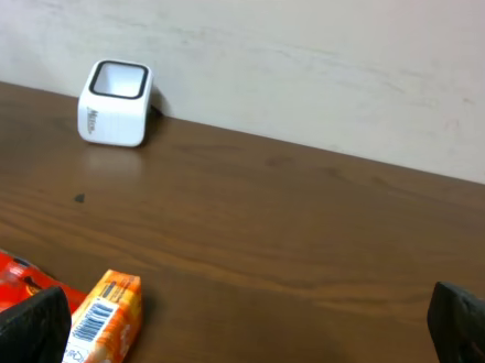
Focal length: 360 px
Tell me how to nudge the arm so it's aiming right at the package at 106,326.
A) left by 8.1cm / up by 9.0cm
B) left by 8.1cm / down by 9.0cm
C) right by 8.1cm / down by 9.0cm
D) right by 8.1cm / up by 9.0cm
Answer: B)
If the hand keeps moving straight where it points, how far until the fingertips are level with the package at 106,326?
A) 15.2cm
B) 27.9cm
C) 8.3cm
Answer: C)
